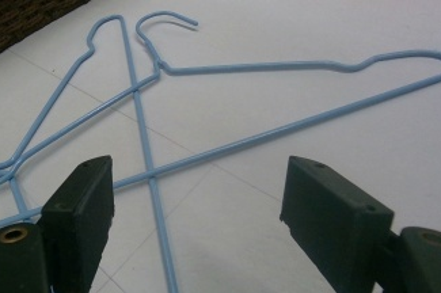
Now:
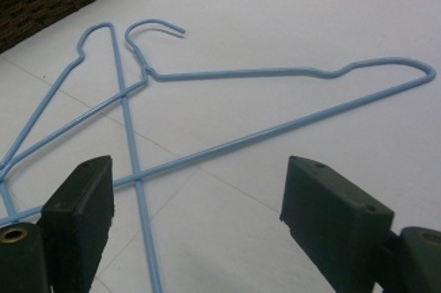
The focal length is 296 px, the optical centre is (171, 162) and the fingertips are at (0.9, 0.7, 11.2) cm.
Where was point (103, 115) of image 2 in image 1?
[115, 110]
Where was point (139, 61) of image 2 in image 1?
[151, 54]
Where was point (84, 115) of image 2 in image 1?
[96, 110]
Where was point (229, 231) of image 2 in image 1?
[248, 231]
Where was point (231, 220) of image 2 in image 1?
[249, 220]
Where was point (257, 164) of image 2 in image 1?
[275, 162]
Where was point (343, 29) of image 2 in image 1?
[365, 20]
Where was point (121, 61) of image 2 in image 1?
[132, 55]
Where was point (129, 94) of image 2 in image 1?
[141, 88]
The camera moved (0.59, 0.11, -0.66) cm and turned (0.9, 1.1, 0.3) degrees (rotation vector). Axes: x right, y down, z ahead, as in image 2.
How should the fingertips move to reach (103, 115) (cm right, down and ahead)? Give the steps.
Match in image 1: (115, 110)
Lens distortion: small
Corrected for the turn = (115, 110) rotated by (-0.9, -1.1, -0.3) degrees = (109, 115)
Parallax in x = 109 - 103 = 6 px, too small to triangulate
Depth ≈ 24.7 cm
Right of the camera = (x - centre x) · depth / focal length = (103 - 171) · 24.7 / 296 = -5.7 cm
Down from the camera = (y - centre y) · depth / focal length = (115 - 162) · 24.7 / 296 = -3.9 cm
From the fingertips = (right, down, depth) - fingertips = (-5.7, -3.9, 24.7) - (0.9, 0.7, 11.2) = (-6.6, -4.6, 13.5) cm
If I closed now, would that point be between the fingertips? no
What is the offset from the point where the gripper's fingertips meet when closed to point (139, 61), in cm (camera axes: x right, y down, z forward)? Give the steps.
Match in image 1: (151, 54)
Lens distortion: small
Corrected for the turn = (151, 54) rotated by (-0.9, -1.1, -0.3) degrees = (145, 59)
Parallax in x = 145 - 139 = 6 px, too small to triangulate
Depth ≈ 29.3 cm
Right of the camera = (x - centre x) · depth / focal length = (139 - 171) · 29.3 / 296 = -3.2 cm
Down from the camera = (y - centre y) · depth / focal length = (61 - 162) · 29.3 / 296 = -10.0 cm
From the fingertips = (right, down, depth) - fingertips = (-3.2, -10.0, 29.3) - (0.9, 0.7, 11.2) = (-4.1, -10.7, 18.1) cm
If I closed now, would that point be between the fingertips? no
